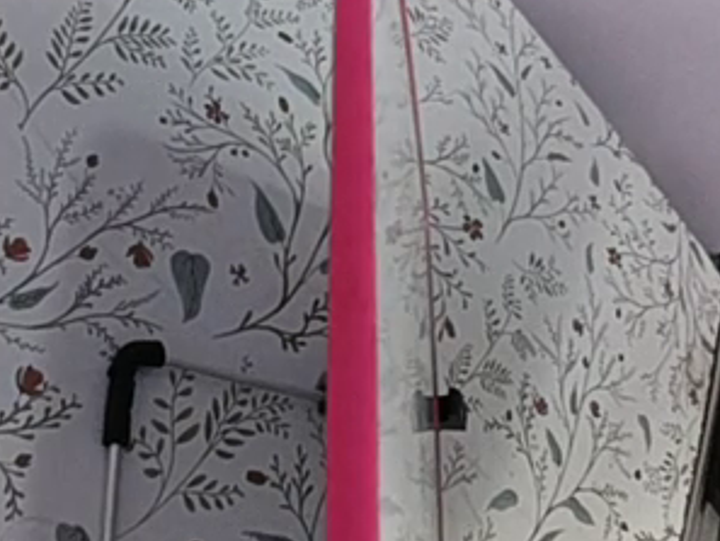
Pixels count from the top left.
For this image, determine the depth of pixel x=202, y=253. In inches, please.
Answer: 14.4in, roughly.
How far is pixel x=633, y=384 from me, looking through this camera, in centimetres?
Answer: Roughly 55.2cm.
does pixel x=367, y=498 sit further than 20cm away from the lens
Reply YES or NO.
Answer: NO
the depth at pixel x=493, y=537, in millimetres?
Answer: About 409mm from the camera.
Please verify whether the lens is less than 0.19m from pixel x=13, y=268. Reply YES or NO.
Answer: NO
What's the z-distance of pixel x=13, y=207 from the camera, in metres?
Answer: 0.311m, roughly.
